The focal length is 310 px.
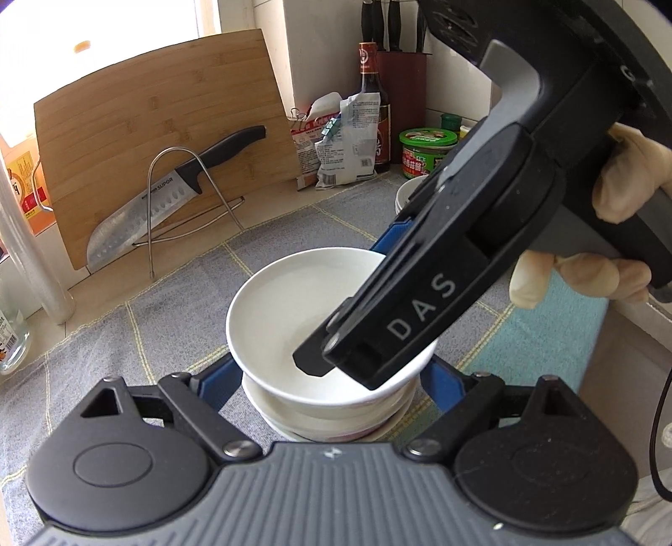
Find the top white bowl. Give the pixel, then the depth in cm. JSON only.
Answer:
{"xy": [285, 311], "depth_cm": 19.4}

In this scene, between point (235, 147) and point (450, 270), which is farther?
point (235, 147)

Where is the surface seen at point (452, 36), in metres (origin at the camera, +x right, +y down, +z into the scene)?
(0.051, -0.104, 0.095)

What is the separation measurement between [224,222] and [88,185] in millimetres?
217

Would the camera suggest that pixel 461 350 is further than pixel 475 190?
Yes

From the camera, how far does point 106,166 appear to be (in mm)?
300

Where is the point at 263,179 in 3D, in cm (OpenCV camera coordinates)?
(-9.7, -14.4, 41.3)

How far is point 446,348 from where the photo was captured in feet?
0.854

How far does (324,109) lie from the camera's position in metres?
0.487

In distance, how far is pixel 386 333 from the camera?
0.078 meters

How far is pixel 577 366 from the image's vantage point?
8.82 inches

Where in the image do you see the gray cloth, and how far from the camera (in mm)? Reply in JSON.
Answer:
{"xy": [167, 318], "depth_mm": 310}

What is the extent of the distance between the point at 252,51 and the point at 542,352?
0.522 meters

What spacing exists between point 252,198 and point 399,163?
294mm

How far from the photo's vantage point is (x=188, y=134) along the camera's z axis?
34.6 centimetres

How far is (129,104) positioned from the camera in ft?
0.963

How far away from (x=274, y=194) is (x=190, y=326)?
11.47 inches

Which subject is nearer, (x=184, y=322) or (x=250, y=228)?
(x=184, y=322)

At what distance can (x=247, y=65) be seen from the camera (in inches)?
14.03
